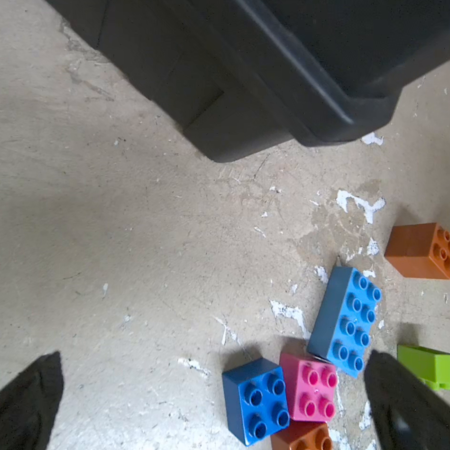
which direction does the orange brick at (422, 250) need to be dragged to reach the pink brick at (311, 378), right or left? Left
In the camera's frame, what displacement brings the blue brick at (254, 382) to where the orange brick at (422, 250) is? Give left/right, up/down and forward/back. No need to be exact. Right by 14 cm, then up by 6 cm, then forward by 7 cm
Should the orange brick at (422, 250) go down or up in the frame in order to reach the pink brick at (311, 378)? Down
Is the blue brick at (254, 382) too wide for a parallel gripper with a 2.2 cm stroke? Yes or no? Yes
